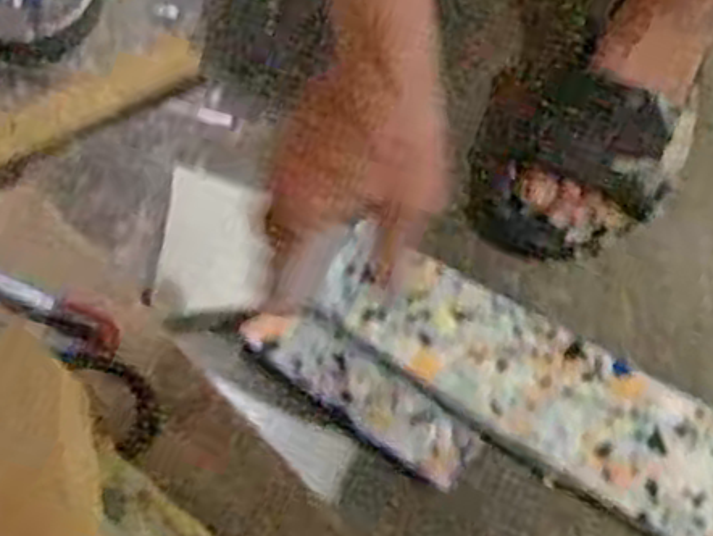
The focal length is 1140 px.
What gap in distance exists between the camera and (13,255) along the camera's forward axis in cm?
66.3

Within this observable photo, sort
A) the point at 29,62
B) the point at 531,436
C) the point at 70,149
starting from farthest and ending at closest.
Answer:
the point at 29,62
the point at 531,436
the point at 70,149

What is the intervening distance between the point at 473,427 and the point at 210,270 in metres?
0.222

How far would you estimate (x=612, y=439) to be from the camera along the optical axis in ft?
2.472

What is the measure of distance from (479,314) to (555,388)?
71mm

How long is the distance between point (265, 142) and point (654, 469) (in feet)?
1.200

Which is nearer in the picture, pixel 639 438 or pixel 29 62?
pixel 639 438

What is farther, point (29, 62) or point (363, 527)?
point (29, 62)

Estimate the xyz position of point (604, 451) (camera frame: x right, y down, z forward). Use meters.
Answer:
(0.164, 0.121, 0.751)

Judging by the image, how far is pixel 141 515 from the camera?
49.4 cm

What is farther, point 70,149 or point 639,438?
point 639,438

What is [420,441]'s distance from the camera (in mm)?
760

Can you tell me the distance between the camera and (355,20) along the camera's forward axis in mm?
881

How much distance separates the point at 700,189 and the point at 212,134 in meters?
0.374

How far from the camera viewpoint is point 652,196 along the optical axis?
81.4 centimetres

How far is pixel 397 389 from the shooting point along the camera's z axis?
0.767 meters

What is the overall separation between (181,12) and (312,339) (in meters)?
0.286

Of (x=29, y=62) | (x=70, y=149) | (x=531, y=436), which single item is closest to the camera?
(x=70, y=149)

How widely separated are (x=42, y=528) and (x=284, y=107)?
48.5 cm

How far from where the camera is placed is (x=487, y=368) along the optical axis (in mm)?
765

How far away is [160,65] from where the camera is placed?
65.3cm

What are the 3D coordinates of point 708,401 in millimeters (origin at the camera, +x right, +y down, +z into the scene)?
(248, 94, 794)

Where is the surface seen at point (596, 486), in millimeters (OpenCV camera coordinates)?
(156, 143, 742)
